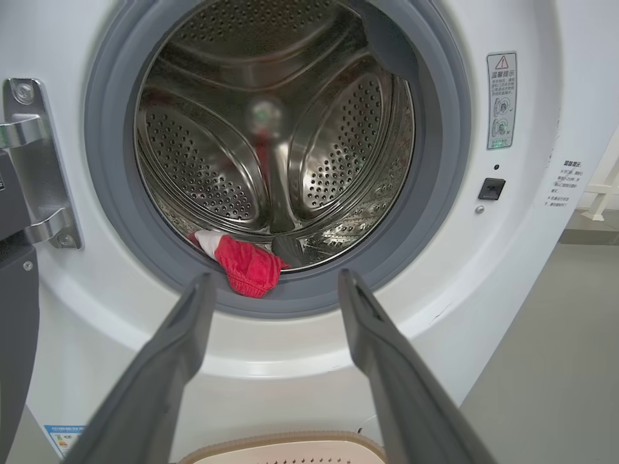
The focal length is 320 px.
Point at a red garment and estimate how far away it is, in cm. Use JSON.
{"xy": [248, 267], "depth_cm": 35.5}
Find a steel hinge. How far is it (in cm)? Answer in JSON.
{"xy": [35, 168], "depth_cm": 22.2}
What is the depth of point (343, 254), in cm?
38.4
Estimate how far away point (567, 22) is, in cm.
21.4
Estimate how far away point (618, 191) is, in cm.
117.9
